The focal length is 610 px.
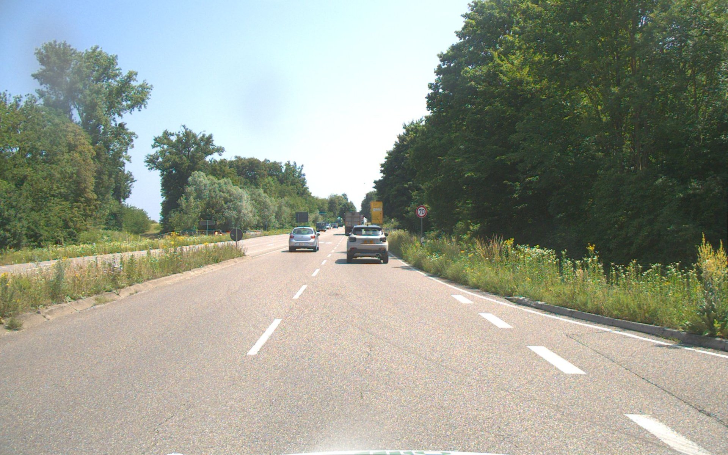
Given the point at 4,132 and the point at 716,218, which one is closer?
the point at 716,218

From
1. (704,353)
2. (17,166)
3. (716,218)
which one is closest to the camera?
(704,353)

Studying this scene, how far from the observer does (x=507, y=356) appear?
7.58 m

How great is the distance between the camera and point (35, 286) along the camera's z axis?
1028cm

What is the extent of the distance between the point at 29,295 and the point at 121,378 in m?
4.77

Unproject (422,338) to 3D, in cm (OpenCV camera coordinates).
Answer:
(75, 155, 868)

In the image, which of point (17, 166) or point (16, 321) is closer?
point (16, 321)

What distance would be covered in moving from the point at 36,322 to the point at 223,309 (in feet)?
10.1

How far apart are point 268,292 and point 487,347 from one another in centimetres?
739

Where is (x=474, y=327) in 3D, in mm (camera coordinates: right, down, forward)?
(1652, 1560, 9662)

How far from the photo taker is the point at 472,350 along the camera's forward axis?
25.7ft

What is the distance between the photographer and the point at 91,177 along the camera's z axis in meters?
78.0

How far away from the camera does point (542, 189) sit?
3114 cm

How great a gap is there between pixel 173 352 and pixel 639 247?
1587 centimetres

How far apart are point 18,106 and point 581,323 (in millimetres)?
64161

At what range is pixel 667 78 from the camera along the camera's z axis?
19073mm

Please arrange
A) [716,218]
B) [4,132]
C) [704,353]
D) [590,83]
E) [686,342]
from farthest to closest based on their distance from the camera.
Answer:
[4,132] > [590,83] > [716,218] > [686,342] > [704,353]

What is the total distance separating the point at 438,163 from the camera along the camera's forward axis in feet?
116

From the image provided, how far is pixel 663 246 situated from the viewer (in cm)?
1868

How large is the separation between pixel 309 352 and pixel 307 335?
3.88 ft

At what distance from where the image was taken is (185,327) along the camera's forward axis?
30.6 ft

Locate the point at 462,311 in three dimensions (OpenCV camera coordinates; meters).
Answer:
(1.74, 1.56, 11.45)
